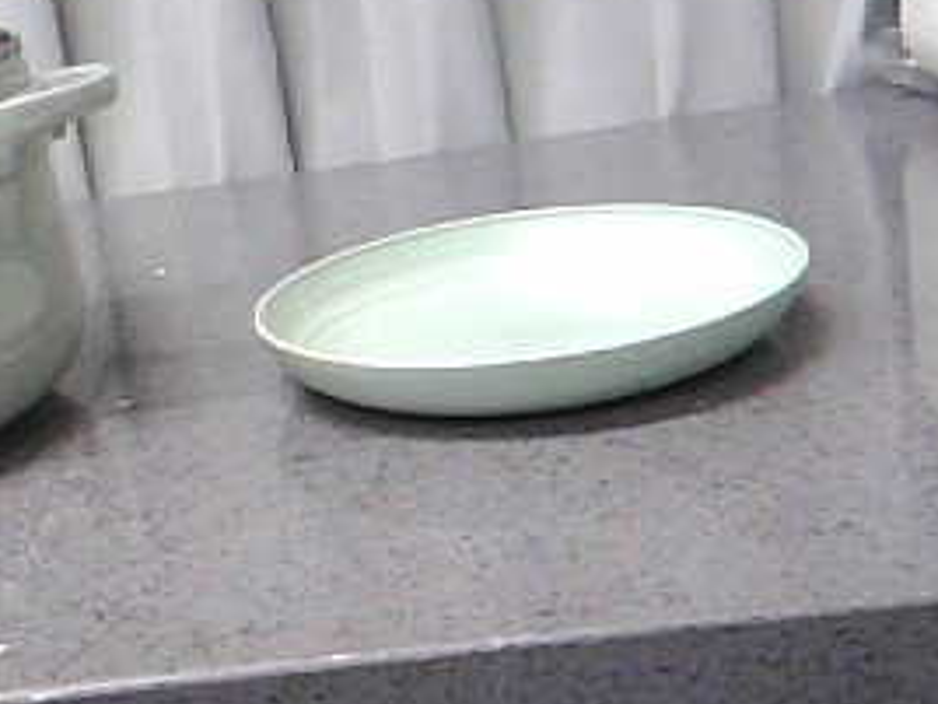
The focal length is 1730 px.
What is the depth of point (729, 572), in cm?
44.6
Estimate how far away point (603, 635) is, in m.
0.427
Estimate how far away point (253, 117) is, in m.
1.028
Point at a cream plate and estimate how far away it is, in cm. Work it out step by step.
Position in the image: (572, 306)
Endpoints: (265, 337), (798, 284)
Apparent size = √((798 - 265)² + (337 - 284)²) = 536 px
Actual size ≈ 18.8 cm
Distance from the camera = focal length · actual size / apparent size = 1730 · 18.8 / 536 = 60.7 cm
